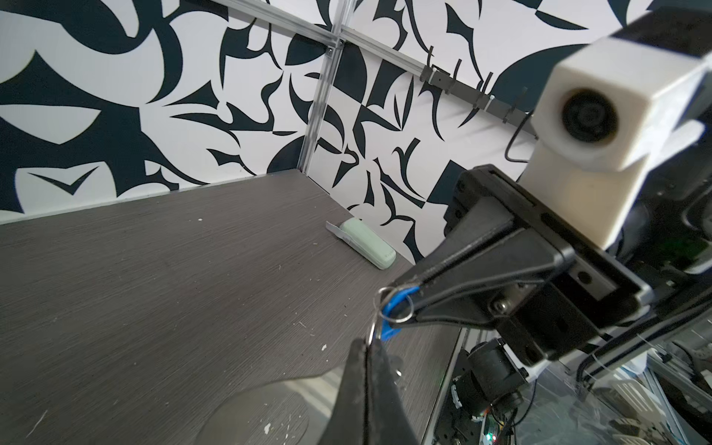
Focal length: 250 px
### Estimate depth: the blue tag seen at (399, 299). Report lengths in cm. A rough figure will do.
About 11 centimeters.

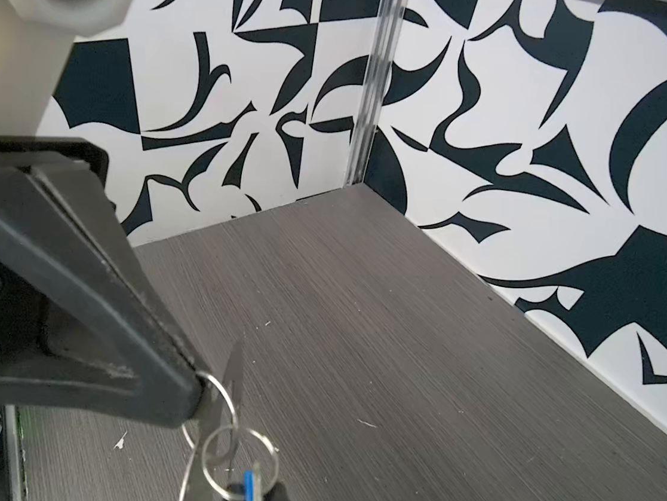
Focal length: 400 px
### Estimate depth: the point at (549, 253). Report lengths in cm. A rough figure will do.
About 69 centimeters.

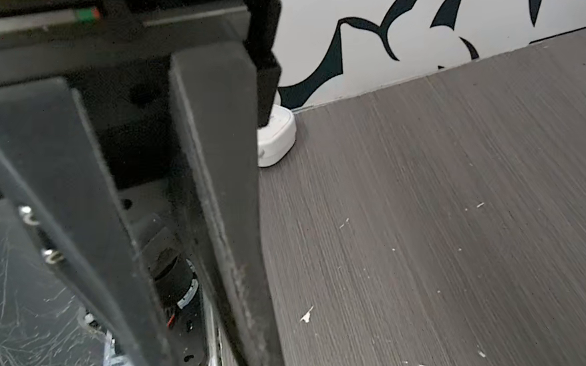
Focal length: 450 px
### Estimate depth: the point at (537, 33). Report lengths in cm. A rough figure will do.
About 80 centimeters.

